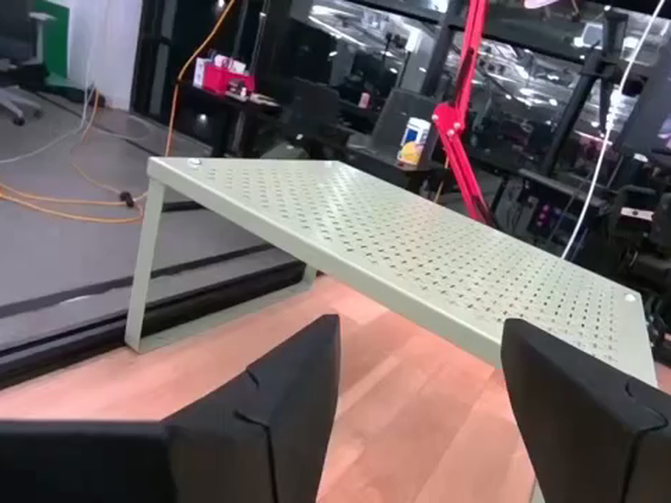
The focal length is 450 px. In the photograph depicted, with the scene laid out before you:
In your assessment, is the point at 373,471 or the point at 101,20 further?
the point at 101,20

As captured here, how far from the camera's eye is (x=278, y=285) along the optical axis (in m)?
0.50

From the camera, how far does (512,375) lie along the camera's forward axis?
0.10 metres

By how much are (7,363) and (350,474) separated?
0.796 feet

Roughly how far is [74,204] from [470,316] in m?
2.29

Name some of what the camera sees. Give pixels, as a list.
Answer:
- pale green perforated stand [413, 245]

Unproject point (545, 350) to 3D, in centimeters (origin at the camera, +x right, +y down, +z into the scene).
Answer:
(4.0, 1.9, 8.3)

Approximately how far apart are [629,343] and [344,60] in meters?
2.86

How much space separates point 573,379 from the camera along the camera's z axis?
7.1 centimetres

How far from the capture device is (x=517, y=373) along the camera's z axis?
0.09 meters

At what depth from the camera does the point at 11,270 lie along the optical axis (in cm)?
161.2

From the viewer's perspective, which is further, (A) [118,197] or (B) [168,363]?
(A) [118,197]

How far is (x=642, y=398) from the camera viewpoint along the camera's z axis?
63 millimetres

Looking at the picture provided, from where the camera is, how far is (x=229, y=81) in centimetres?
247.9

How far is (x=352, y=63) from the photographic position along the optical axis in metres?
2.79

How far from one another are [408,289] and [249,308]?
248mm

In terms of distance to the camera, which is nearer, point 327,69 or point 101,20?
point 327,69

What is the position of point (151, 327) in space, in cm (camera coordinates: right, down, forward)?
(-15.0, 6.3, 38.5)
